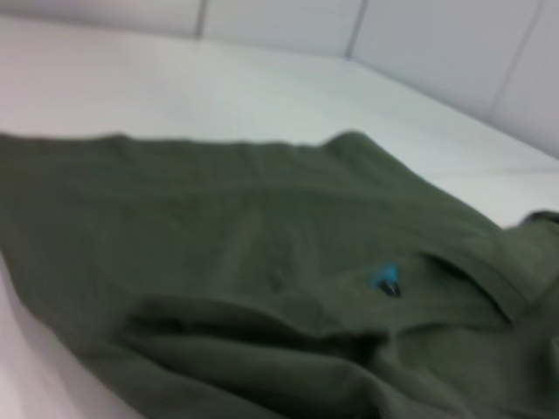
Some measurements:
[request] The spot at (422, 145) or the spot at (455, 17), farther from camera?
[reply] The spot at (455, 17)
[request] The spot at (179, 154) or the spot at (517, 185), farther from camera?
[reply] The spot at (517, 185)
[request] The spot at (197, 193) or the spot at (432, 102), farther from camera?
[reply] The spot at (432, 102)
